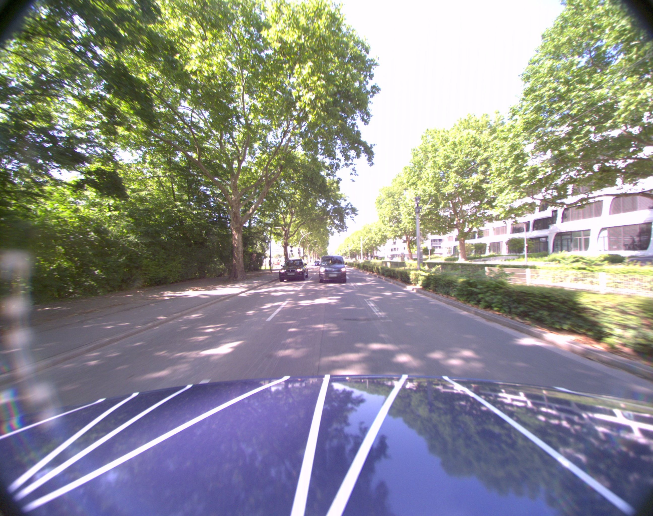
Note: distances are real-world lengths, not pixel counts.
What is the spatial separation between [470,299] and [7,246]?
48.6ft

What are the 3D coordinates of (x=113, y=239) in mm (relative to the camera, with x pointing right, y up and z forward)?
(-12027, 1203, 12881)

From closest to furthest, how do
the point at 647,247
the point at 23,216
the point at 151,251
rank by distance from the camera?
the point at 23,216 → the point at 151,251 → the point at 647,247

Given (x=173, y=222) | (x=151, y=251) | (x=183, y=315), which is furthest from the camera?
(x=173, y=222)

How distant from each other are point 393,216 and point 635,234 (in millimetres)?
39129

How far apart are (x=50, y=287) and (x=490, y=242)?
72.4 m

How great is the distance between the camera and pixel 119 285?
40.4ft

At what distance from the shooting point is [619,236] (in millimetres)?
27857

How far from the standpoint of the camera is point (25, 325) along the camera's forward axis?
21.0 feet

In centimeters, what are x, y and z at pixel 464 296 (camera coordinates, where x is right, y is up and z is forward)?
(437, -117, 735)

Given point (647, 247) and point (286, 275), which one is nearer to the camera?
point (286, 275)

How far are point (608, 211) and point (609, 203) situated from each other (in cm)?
98

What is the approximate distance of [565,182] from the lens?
22944 mm

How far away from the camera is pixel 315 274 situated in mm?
25376

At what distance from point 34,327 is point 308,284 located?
11328 millimetres

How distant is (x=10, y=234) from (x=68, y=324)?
3988 mm

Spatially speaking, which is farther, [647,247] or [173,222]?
[647,247]

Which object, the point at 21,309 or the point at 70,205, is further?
the point at 70,205

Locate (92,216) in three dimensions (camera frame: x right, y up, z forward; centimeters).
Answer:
(-1215, 229, 1186)

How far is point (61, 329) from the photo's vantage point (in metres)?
5.93

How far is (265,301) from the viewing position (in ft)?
32.0

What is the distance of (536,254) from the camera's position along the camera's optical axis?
38178 millimetres

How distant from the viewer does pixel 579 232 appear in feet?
106
